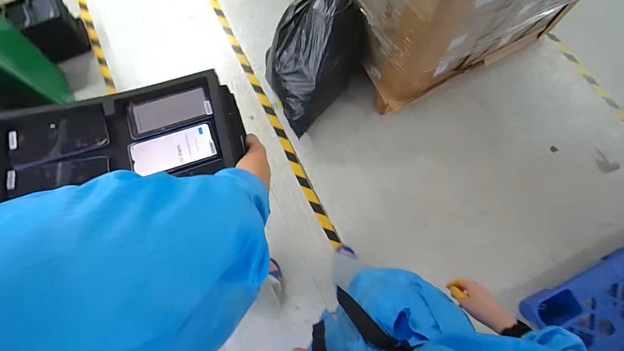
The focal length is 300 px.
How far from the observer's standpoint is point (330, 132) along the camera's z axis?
1.684 m

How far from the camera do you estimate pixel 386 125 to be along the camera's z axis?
1.731 metres

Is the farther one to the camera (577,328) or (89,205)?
(577,328)

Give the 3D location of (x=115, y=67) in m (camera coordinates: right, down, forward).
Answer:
(-1.146, -0.630, 1.735)

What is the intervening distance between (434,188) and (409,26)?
29.89 inches

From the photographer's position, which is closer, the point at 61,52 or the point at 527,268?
the point at 527,268

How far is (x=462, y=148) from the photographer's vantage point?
145.2 centimetres

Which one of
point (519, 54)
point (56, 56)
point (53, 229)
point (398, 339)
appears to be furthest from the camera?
point (519, 54)

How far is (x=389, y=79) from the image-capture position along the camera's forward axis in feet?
5.003

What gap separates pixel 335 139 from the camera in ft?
5.495

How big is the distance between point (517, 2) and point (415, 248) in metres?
1.200

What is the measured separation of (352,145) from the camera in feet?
5.386

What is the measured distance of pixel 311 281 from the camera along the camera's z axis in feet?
4.583

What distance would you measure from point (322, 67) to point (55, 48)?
1.413 meters

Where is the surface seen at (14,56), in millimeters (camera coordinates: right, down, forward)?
(-1503, -599, 1506)

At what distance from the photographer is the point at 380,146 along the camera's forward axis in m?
1.588

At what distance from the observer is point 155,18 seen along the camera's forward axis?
6.171ft

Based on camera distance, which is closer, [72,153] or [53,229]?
[53,229]

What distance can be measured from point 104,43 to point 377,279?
2.033m

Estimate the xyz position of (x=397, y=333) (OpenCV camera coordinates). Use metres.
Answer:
(0.142, 0.261, 0.494)

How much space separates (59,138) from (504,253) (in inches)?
61.78

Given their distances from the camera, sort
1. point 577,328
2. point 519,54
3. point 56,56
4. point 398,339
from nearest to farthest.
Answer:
point 398,339 < point 577,328 < point 56,56 < point 519,54

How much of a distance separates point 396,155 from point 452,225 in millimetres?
442
